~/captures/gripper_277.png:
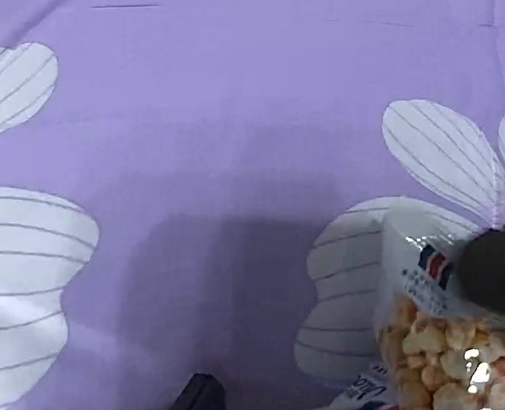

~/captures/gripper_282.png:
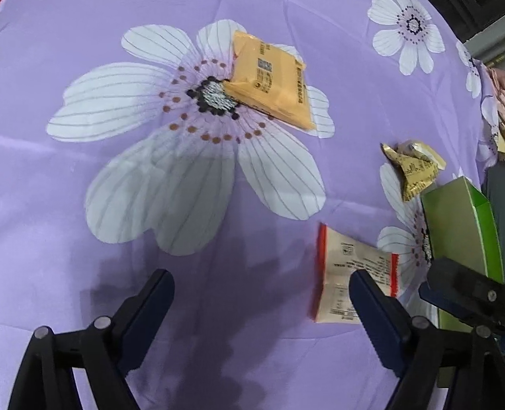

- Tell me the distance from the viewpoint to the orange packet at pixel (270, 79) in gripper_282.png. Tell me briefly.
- Approximately 17.4 cm.
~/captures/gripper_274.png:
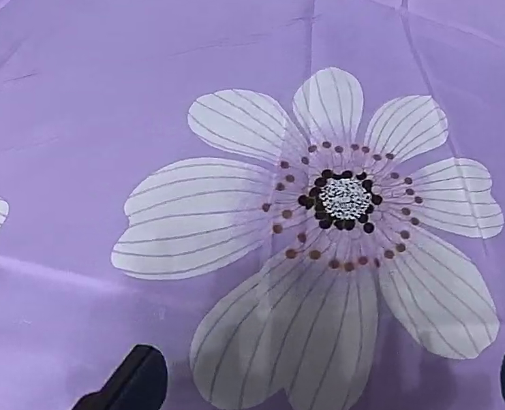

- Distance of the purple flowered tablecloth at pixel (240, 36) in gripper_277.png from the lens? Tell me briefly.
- About 19.7 cm.
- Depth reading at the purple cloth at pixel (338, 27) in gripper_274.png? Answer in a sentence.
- It's 36.4 cm away.
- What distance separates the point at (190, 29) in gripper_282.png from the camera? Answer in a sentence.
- That's 19.5 cm.
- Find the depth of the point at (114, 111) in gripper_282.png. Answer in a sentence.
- The depth is 13.8 cm.
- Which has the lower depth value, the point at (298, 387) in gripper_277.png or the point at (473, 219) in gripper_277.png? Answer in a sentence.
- It's the point at (298, 387) in gripper_277.png.
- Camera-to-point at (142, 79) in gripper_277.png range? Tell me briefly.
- Roughly 16.8 cm from the viewpoint.
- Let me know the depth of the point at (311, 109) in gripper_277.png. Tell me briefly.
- Approximately 18.2 cm.
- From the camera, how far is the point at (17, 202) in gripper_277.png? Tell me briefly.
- 12.8 cm from the camera.
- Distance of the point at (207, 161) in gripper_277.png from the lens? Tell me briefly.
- About 15.5 cm from the camera.
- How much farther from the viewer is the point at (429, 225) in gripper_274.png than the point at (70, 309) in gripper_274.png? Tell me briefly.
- 6.2 cm.
